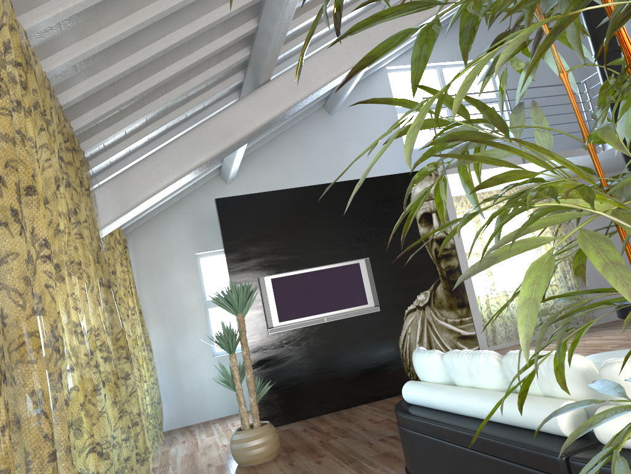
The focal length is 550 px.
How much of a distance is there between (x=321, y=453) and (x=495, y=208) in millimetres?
11393

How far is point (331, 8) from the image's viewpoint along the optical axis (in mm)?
4988

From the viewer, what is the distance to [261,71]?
4.67 meters

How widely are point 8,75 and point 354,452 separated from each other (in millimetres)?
8973

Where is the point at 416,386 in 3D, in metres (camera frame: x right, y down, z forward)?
(0.54, 0.79, 2.90)

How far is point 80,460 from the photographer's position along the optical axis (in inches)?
339

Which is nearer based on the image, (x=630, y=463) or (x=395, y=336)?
(x=630, y=463)

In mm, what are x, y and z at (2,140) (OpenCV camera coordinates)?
(-5707, -1760, 9973)

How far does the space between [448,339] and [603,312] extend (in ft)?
13.6

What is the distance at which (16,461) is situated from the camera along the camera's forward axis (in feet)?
27.4

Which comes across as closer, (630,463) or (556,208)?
(556,208)

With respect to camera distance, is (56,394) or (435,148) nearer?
(435,148)

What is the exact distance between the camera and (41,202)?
9.71 meters

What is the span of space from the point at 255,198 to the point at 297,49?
5.65ft

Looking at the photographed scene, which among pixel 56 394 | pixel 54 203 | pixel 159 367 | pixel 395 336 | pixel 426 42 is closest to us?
pixel 426 42

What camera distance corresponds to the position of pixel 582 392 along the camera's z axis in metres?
1.91

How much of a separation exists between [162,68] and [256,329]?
10.2 feet

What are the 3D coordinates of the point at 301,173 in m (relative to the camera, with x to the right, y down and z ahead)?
(-0.22, -0.97, 8.31)

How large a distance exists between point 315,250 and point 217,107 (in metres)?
2.00

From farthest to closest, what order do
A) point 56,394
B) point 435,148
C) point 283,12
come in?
point 56,394 → point 283,12 → point 435,148

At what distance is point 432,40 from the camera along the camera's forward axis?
0.88 metres

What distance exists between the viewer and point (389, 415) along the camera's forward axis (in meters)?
5.37

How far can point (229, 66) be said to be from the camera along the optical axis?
4591mm
